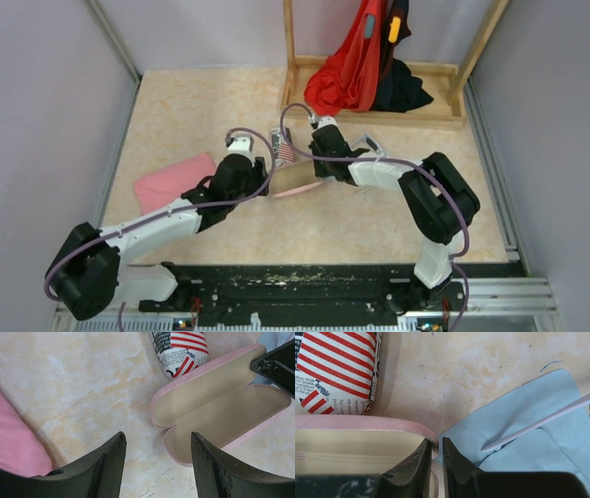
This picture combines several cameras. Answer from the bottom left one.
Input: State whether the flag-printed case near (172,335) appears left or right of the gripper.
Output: right
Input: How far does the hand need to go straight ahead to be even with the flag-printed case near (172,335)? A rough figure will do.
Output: ~12 cm
